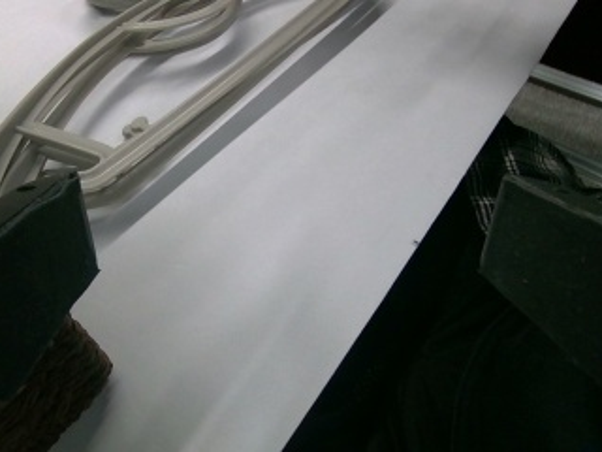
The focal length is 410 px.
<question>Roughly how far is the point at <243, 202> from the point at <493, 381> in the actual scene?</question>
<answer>18 centimeters</answer>
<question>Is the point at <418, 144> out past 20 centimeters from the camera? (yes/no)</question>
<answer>yes</answer>
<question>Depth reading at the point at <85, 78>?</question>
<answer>27 centimeters</answer>
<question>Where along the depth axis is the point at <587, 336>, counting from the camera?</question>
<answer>7 centimeters</answer>
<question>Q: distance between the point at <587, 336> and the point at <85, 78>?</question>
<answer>30 centimeters</answer>
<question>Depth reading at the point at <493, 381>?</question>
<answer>25 centimeters</answer>
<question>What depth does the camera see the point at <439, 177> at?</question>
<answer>25 centimeters</answer>
